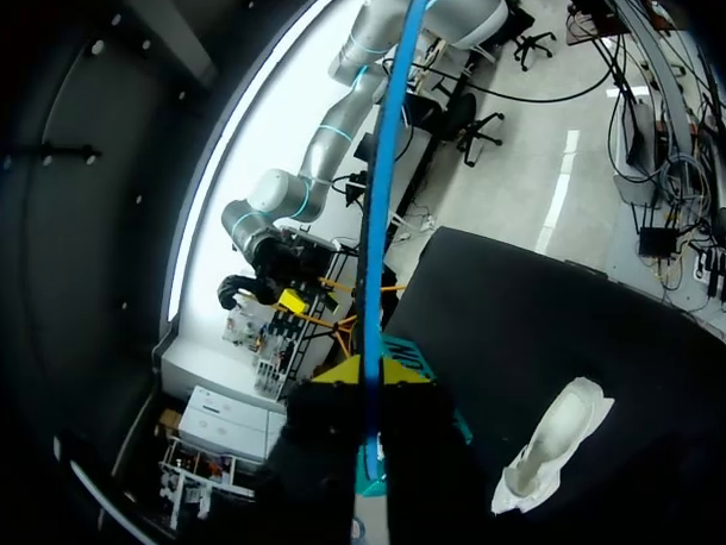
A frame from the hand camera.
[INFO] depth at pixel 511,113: 172 centimetres
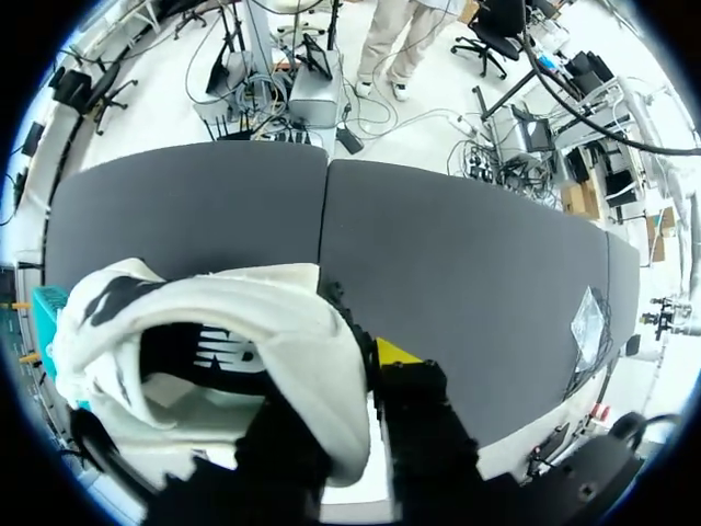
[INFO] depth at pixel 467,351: 40 centimetres
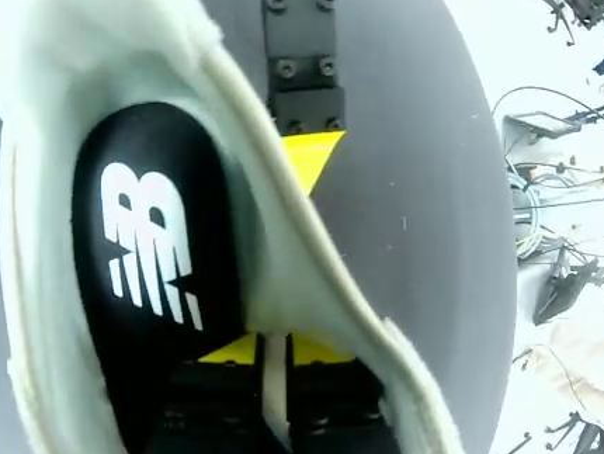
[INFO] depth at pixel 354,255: 15 centimetres
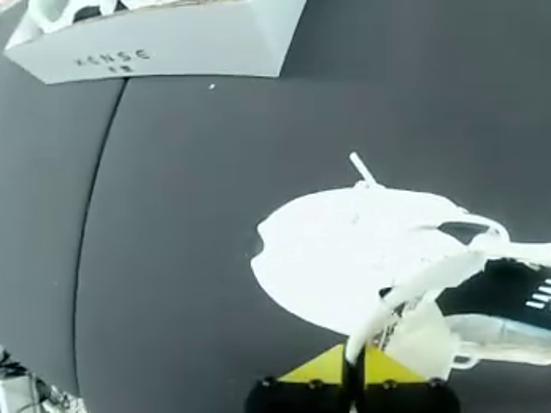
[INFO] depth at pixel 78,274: 31 centimetres
